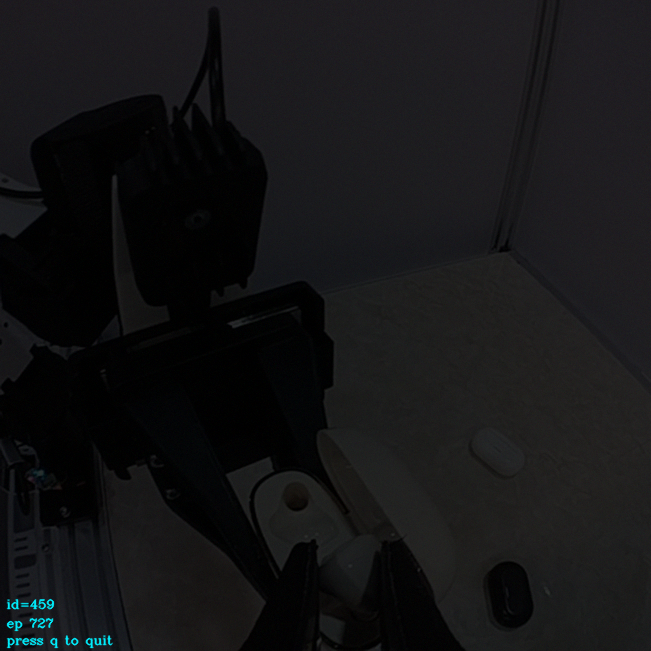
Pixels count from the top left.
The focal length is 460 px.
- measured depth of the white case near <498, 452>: 0.473 meters.
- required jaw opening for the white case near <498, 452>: 0.039 meters.
